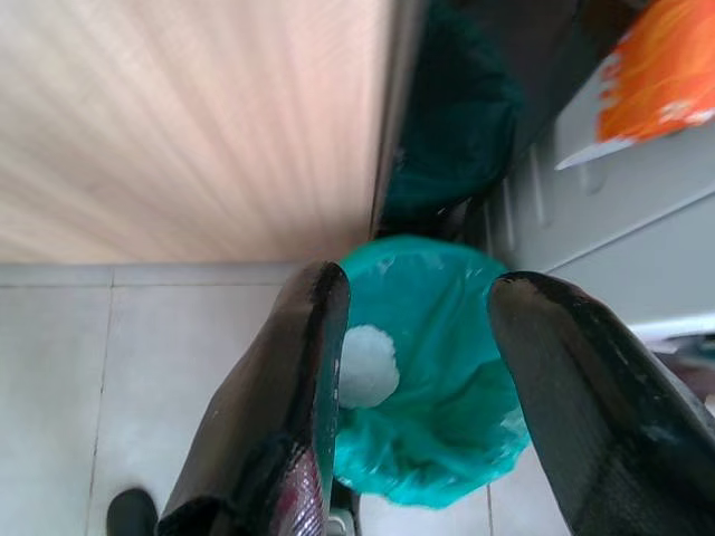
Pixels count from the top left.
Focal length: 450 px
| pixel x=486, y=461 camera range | 43.2 cm. |
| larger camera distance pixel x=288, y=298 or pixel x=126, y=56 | Pixel x=126, y=56. |
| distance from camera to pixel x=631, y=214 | 27.0 cm. |
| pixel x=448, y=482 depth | 42.8 cm. |
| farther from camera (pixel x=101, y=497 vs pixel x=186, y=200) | Pixel x=101, y=497. |
